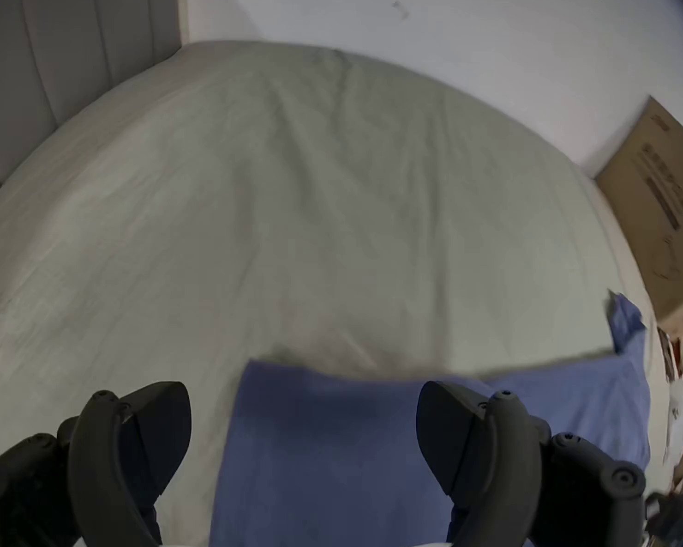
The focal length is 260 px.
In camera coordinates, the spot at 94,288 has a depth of 4.9 inches.
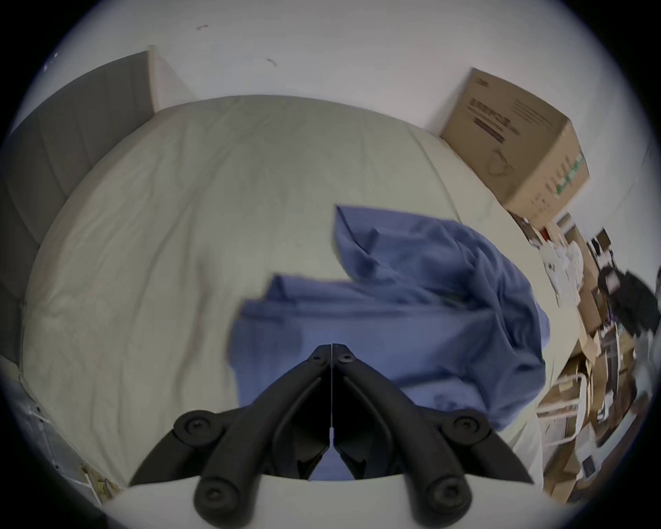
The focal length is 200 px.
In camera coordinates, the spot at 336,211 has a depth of 10.6 inches.
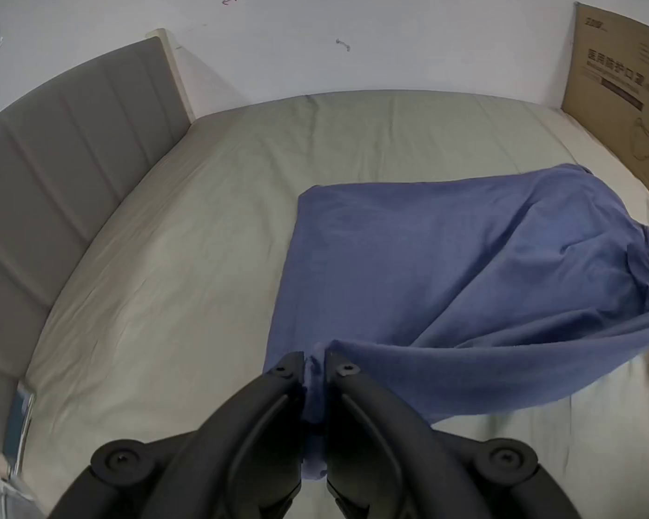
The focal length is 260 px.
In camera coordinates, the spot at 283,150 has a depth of 20.3 inches.
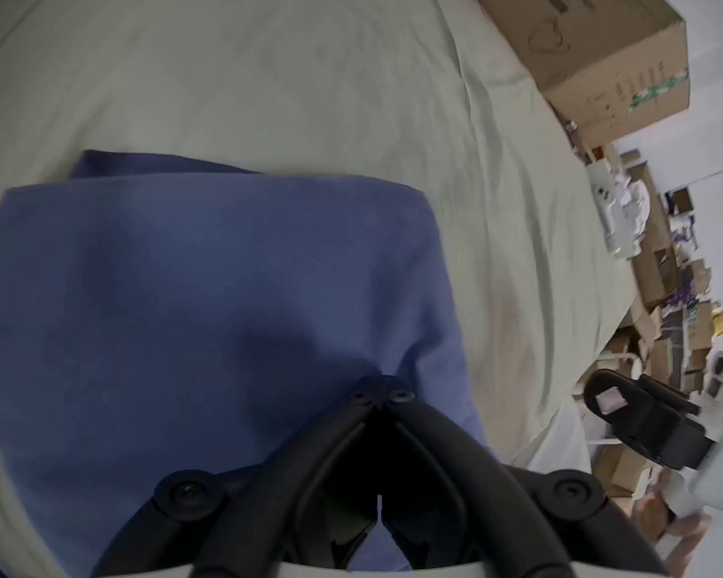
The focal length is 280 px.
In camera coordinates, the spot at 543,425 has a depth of 9.0 inches.
